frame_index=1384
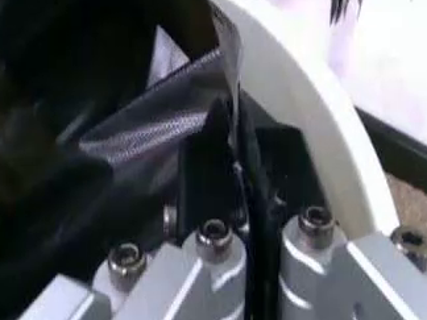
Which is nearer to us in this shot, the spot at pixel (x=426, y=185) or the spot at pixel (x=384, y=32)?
the spot at pixel (x=384, y=32)

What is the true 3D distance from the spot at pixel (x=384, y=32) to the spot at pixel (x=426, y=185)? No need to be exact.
17 centimetres

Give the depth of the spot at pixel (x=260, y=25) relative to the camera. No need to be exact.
22 centimetres

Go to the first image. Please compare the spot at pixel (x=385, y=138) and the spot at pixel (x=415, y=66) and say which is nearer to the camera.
the spot at pixel (x=415, y=66)

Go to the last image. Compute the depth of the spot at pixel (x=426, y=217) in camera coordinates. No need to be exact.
50 centimetres

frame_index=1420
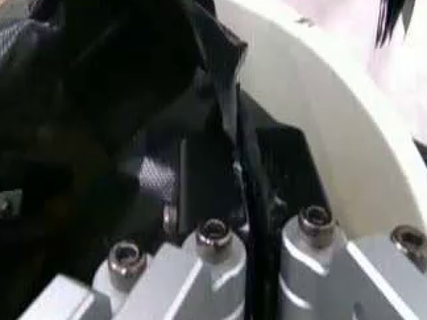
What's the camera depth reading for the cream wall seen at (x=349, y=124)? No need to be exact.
22 centimetres

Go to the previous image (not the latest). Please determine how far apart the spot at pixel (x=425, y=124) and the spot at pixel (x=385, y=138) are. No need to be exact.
4 centimetres

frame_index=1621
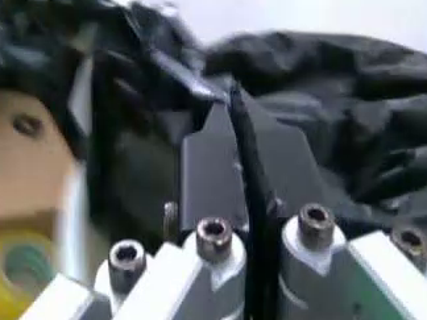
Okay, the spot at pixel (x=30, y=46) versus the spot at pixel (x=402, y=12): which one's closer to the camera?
the spot at pixel (x=402, y=12)

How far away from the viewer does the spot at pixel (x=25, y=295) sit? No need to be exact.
61 centimetres

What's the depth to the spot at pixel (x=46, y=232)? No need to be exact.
71 centimetres

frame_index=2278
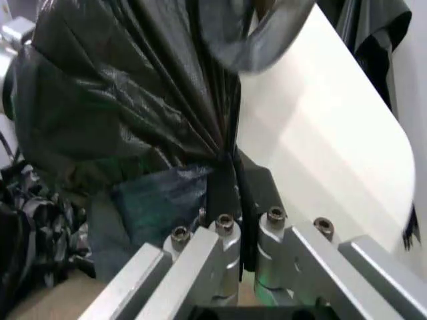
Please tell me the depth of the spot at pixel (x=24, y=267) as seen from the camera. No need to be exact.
70 centimetres

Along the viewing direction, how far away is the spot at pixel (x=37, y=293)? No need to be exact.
69 centimetres

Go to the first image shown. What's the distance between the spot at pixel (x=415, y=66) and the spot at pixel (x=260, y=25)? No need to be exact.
25 centimetres

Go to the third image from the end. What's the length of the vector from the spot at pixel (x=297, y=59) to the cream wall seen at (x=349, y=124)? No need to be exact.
4 centimetres

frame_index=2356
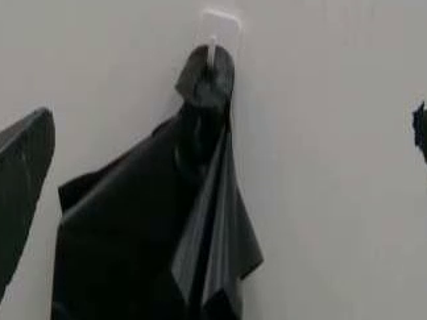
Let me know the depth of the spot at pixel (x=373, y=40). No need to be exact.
48 centimetres

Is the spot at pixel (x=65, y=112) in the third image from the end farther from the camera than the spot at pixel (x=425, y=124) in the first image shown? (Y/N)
Y

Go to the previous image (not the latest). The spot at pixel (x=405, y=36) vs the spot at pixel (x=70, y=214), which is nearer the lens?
the spot at pixel (x=405, y=36)

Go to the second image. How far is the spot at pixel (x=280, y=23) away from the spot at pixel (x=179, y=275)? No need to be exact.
17 centimetres

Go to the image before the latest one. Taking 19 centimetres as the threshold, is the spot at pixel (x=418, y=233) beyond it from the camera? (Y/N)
Y

